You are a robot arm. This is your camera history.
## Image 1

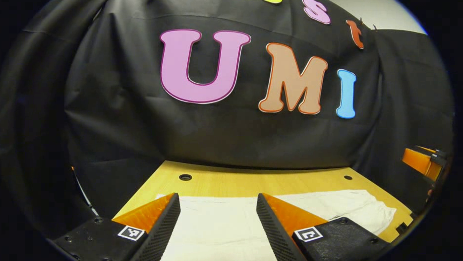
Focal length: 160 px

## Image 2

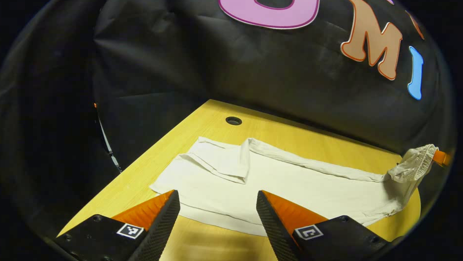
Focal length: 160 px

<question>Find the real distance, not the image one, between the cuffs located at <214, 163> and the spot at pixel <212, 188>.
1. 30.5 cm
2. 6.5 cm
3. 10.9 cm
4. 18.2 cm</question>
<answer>2. 6.5 cm</answer>
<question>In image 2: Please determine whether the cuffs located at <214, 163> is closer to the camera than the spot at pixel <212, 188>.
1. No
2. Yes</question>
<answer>1. No</answer>
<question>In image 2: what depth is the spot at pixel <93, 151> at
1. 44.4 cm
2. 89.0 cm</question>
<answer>1. 44.4 cm</answer>
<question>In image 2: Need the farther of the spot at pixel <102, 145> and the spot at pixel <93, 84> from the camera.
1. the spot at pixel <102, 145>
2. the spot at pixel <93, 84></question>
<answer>1. the spot at pixel <102, 145></answer>
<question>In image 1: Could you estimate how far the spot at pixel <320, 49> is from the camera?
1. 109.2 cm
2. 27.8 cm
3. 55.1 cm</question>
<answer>3. 55.1 cm</answer>
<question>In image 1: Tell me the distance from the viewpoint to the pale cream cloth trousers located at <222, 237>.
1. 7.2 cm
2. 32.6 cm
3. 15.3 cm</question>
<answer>2. 32.6 cm</answer>
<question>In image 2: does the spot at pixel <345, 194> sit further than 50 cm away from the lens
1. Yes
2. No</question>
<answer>2. No</answer>
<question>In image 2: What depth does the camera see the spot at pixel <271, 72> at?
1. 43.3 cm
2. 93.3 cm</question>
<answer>1. 43.3 cm</answer>
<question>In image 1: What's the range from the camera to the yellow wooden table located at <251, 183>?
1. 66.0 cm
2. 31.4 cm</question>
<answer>1. 66.0 cm</answer>
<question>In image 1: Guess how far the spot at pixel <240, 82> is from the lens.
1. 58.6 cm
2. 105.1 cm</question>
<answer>1. 58.6 cm</answer>
